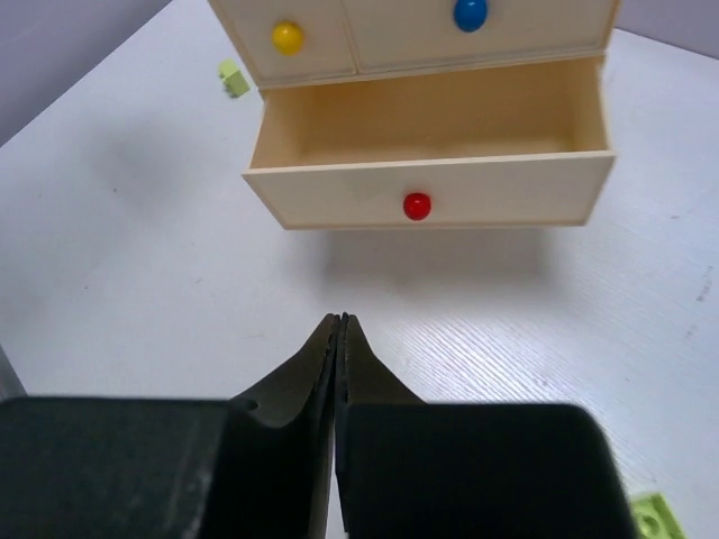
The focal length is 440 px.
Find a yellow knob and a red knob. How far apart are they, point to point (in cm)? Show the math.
Yellow knob: at (289, 38), depth ≈ 26.7 cm
Red knob: at (416, 206), depth ≈ 28.9 cm
Gap in the image plane ≈ 12.7 cm
Depth gap = 28.9 - 26.7 = 2.2 cm
Distance = √(gap in the image plane² + depth gap²) = √(12.7² + 2.2²) = 12.9 cm
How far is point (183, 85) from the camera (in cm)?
60.4
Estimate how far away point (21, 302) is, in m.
0.508
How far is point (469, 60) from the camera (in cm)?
27.2
